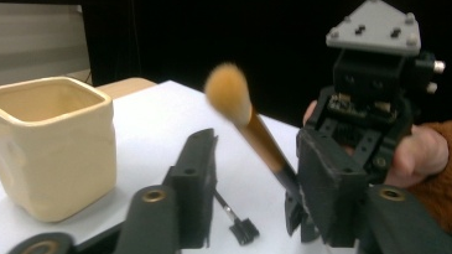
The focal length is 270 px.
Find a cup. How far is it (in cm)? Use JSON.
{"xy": [42, 180], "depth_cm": 21.8}
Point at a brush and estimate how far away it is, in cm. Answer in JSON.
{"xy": [227, 93], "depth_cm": 5.6}
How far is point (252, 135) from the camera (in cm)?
6.9
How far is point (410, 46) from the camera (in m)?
0.158
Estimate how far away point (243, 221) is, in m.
0.287
